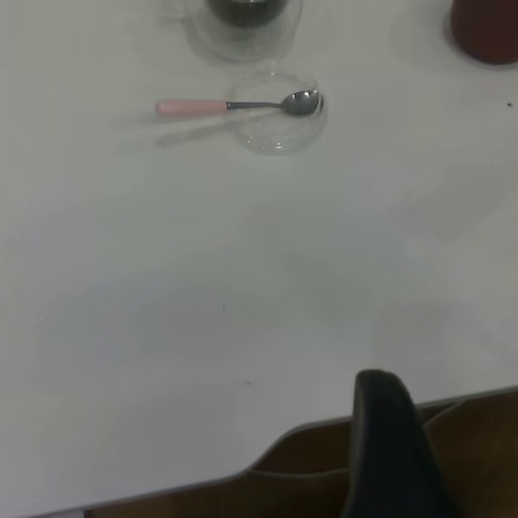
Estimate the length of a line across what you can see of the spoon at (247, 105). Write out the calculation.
True size: about 14.2 cm
Opposite edges: (157, 112), (321, 101)
Size in the image = sqrt((321 - 157)^2 + (112 - 101)^2) = 164 px
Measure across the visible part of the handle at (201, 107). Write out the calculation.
True size: about 6.1 cm
Opposite edges: (155, 107), (227, 107)
Size in the image = 227 - 155 = 72 px
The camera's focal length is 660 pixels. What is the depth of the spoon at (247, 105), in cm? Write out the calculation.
Distance = focal length * true size / size in the image = 660 * 14.2 / 164 = 57.1 cm
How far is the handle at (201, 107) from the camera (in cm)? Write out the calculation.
Distance = focal length * true size / size in the image = 660 * 6.1 / 72 = 55.9 cm
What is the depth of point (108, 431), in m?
0.46
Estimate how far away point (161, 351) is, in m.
0.48
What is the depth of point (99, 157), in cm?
55.3
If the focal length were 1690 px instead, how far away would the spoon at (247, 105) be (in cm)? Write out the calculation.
Distance = focal length * true size / size in the image = 1690 * 14.2 / 164 = 146.3 cm
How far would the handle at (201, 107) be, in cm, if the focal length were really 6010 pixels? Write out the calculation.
Distance = focal length * true size / size in the image = 6010 * 6.1 / 72 = 509.2 cm
